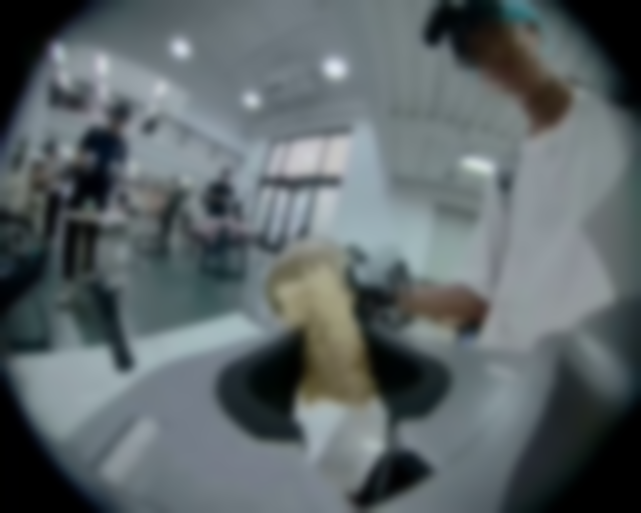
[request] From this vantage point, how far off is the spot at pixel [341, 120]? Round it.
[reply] ~3.8 metres.
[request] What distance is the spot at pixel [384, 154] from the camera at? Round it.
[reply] ~2.2 metres.
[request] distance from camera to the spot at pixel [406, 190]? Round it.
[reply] ~3.3 metres.
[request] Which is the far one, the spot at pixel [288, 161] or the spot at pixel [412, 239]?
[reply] The spot at pixel [288, 161].
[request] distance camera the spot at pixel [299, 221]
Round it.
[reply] ~4.8 metres.
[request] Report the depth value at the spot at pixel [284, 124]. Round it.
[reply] ~4.4 metres.
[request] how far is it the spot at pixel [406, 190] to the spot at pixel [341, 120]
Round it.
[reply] ~3.1 metres.
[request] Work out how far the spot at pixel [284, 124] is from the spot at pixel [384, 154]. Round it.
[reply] ~4.5 metres.
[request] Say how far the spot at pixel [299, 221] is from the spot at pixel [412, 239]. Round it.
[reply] ~3.4 metres.
